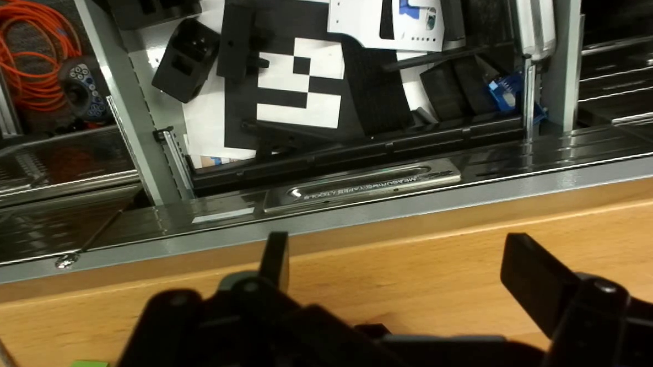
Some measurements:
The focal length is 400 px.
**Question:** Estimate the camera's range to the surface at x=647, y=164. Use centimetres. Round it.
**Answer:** 36 centimetres

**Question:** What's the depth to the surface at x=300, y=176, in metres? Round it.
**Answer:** 0.51 metres

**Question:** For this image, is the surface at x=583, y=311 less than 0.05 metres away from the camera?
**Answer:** no

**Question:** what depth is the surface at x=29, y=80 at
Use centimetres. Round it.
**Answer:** 117 centimetres

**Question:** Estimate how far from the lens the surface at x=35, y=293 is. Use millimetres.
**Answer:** 352 millimetres

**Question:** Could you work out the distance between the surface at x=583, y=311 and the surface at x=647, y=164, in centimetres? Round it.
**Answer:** 34 centimetres

